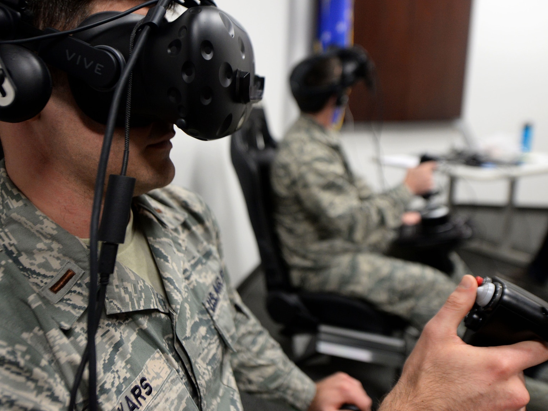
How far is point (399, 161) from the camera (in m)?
2.113
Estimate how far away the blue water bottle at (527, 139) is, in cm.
245.9
